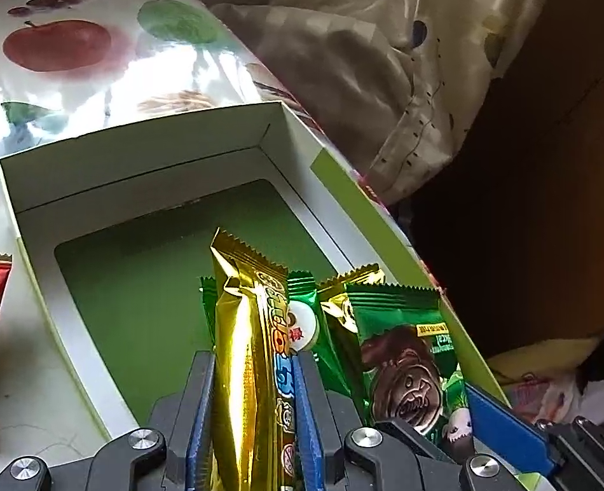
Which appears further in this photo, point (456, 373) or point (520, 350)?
point (520, 350)

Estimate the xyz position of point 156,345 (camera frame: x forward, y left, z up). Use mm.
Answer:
(139, 55, -38)

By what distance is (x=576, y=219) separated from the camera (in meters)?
0.650

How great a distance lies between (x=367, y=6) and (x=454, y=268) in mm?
594

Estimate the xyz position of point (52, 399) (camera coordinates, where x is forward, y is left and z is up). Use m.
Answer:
(0.110, 0.087, -0.055)

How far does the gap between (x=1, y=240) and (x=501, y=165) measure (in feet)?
2.716

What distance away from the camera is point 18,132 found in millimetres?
161

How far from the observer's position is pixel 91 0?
10.35 inches

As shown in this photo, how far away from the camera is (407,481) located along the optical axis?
6.6 cm

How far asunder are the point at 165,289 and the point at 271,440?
0.271ft

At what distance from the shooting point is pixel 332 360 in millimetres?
145

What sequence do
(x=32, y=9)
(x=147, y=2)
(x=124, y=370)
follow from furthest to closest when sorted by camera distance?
(x=147, y=2) → (x=32, y=9) → (x=124, y=370)

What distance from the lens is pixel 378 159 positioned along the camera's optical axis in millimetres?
540

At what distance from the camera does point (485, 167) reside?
74.3 centimetres

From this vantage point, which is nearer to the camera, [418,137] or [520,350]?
[418,137]

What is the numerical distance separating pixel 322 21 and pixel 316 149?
392mm

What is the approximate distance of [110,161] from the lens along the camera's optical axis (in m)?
0.155

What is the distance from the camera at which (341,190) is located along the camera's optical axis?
0.198 meters

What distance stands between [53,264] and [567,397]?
1.014m

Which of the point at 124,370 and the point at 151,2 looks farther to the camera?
the point at 151,2

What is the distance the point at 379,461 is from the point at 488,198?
0.838m

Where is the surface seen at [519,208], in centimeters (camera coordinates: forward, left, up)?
(73.9, -46.4, 8.2)

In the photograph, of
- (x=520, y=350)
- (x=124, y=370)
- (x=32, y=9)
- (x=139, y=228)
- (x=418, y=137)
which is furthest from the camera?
(x=520, y=350)
